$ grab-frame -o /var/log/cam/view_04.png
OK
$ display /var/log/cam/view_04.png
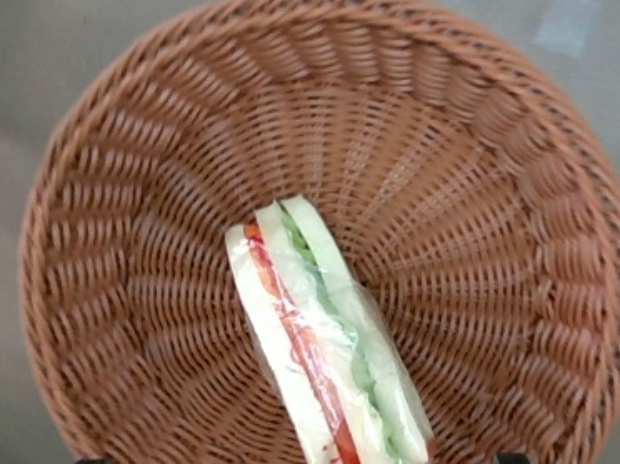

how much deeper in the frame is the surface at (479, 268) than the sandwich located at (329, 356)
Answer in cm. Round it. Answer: 6 cm
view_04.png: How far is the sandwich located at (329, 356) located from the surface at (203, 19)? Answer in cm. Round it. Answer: 16 cm
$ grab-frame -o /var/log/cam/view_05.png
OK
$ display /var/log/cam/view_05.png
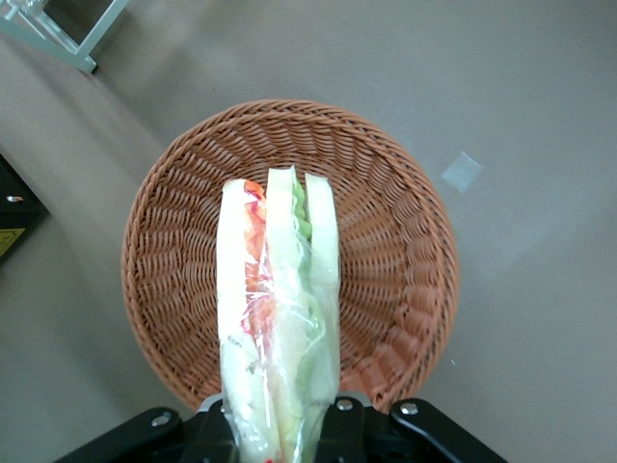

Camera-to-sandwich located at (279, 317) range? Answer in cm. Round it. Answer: 12 cm
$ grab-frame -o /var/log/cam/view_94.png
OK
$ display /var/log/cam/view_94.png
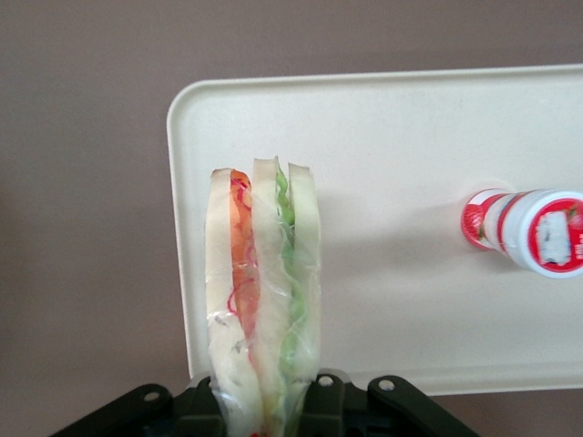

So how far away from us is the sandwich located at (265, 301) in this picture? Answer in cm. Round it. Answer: 13 cm
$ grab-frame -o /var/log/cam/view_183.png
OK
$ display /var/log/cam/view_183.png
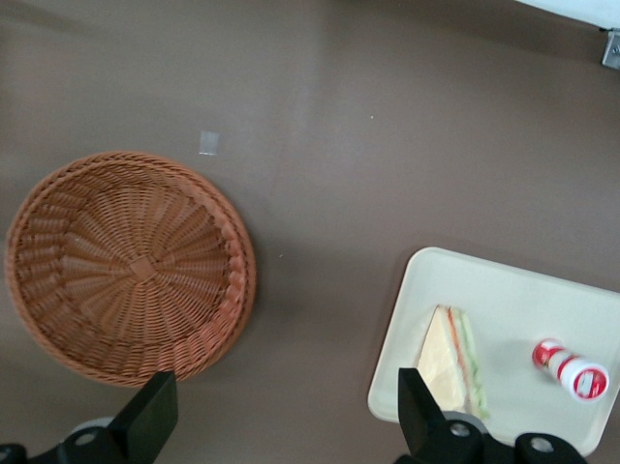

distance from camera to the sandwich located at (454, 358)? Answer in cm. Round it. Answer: 49 cm
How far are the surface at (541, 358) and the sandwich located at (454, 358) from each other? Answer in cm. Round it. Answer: 16 cm
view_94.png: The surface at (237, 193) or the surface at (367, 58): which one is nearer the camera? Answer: the surface at (237, 193)
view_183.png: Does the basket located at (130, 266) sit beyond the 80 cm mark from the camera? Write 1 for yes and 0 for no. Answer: 0
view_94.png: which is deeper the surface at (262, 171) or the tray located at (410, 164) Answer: the tray located at (410, 164)
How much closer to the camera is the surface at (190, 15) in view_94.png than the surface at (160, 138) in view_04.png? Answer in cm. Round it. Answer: 7 cm
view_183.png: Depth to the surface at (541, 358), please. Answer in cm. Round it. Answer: 54 cm
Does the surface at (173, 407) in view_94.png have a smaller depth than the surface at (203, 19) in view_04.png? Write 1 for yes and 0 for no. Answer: 1
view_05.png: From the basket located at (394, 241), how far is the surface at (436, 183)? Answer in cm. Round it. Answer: 7 cm
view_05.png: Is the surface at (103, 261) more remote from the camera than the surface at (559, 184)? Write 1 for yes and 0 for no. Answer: 1
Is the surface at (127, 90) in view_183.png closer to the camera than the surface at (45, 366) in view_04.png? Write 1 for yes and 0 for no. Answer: 0
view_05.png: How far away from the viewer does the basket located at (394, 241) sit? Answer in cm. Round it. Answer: 34 cm
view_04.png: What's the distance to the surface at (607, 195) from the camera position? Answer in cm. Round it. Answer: 27 cm
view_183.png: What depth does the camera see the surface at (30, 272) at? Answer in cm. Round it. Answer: 46 cm
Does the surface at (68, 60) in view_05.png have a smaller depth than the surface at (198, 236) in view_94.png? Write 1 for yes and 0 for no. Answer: 0
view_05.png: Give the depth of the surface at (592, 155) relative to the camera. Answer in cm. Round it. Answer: 32 cm
